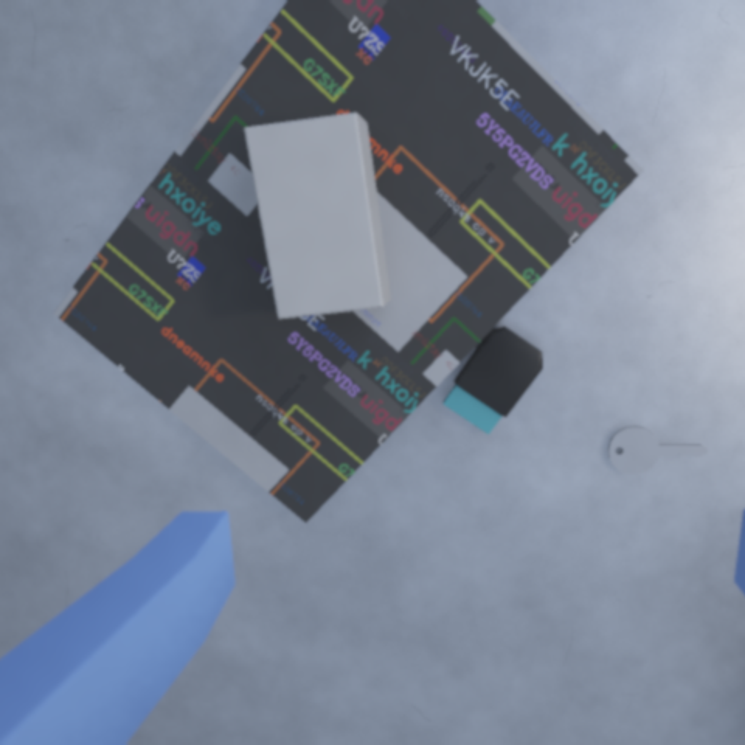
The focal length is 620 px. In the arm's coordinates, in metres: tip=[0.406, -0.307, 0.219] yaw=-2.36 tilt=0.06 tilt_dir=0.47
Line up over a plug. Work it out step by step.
Plug: pixel (494, 377)
Where the gripper would land: (477, 364)
Offset right in the image ≈ 0.008 m
Offset up in the image ≈ -0.006 m
Image right, in the arm's axes = (cos(yaw), sin(yaw)) = (cos(-2.36), sin(-2.36)) = (-0.710, -0.704)
Image up, in the arm's axes = (-sin(yaw), cos(yaw)) = (0.704, -0.710)
Move = offset right · image right + offset up · image up = 0.008 · (-0.710, -0.704) + (-0.006) · (0.704, -0.710) = (-0.010, -0.001) m
New position = tip + move = (0.406, -0.307) + (-0.010, -0.001) = (0.396, -0.308) m
Length of the move = √((-0.010)² + (-0.001)²) = 0.010 m
Already lined up (within 0.02 m)? 0.010 < 0.02, so yes
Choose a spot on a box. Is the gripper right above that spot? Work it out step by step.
Box: pixel (320, 214)
Where the gripper would land: (477, 364)
Offset right in the image ≈ -0.065 m
Offset up in the image ≈ 0.070 m
Image right, in the arm's axes = (cos(yaw), sin(yaw)) = (cos(-2.36), sin(-2.36)) = (-0.710, -0.704)
Image up, in the arm's axes = (-sin(yaw), cos(yaw)) = (0.704, -0.710)
Move = offset right · image right + offset up · image up = -0.065 · (-0.710, -0.704) + 0.070 · (0.704, -0.710) = (0.095, -0.004) m
New position = tip + move = (0.406, -0.307) + (0.095, -0.004) = (0.501, -0.311) m
Length of the move = √(0.095² + (-0.004)²) = 0.095 m
Lined up (within 0.02 m)? 0.095 ≥ 0.02, so no
